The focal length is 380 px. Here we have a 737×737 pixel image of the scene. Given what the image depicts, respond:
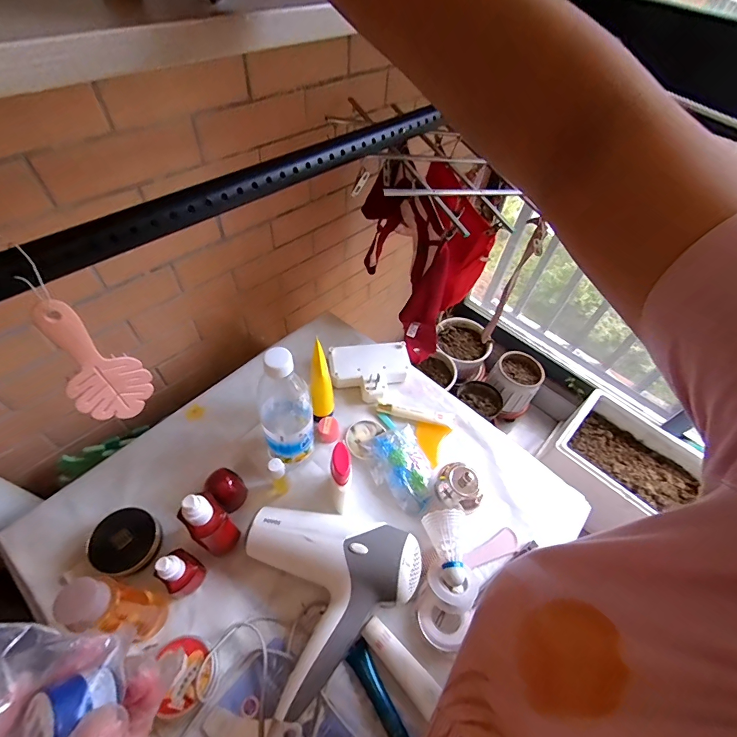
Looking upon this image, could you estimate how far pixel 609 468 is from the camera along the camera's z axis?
4.385ft

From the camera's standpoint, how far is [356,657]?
44.0cm

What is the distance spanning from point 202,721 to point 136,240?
48.9cm

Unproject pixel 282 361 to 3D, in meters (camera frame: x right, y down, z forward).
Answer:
(-0.090, -0.007, 0.399)

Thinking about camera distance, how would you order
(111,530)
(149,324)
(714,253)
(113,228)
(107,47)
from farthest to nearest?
(149,324) > (111,530) > (113,228) > (107,47) > (714,253)

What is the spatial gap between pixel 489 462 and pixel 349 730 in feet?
1.217

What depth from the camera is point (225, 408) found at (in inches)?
24.07

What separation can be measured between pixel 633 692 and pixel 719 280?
18.2 cm

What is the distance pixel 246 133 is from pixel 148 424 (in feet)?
1.988

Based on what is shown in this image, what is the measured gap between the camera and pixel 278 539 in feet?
1.479

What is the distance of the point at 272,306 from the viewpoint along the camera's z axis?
2.959ft

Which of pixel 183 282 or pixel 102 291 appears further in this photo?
pixel 183 282

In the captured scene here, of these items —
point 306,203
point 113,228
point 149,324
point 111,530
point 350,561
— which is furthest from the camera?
point 306,203

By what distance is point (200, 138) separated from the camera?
0.568 metres

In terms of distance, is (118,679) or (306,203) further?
(306,203)

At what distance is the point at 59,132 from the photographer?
449mm

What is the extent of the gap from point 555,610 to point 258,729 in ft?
1.211

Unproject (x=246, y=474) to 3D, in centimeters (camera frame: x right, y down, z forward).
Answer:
(-17.8, 15.4, 55.9)

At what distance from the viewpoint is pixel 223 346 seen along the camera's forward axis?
862 mm

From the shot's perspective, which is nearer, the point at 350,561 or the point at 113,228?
the point at 113,228

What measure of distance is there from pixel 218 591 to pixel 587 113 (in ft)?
1.877

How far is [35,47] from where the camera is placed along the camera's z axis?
186 millimetres

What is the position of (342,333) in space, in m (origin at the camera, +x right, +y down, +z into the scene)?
(-0.050, -0.068, 0.735)
